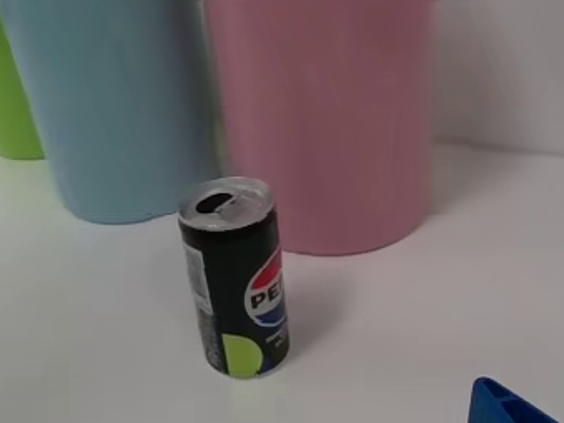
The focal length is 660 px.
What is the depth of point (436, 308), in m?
0.405
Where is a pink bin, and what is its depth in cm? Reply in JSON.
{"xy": [318, 69], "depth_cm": 39.5}
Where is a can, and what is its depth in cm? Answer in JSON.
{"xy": [233, 277], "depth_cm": 33.7}
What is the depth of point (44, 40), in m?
0.468
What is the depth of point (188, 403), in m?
0.362
